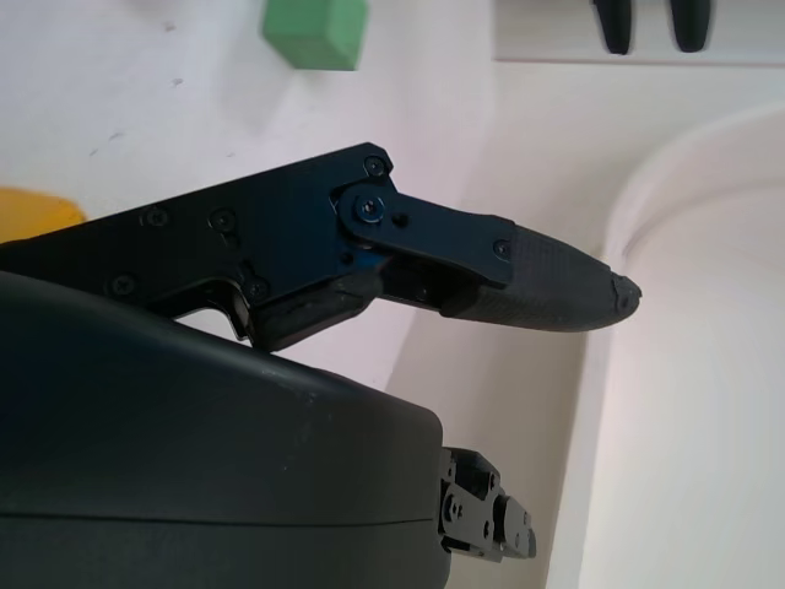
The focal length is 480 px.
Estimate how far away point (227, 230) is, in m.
0.080
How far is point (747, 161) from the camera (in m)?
0.887
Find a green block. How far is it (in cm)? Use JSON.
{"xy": [317, 33], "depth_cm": 28.4}
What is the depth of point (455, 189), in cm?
76.1
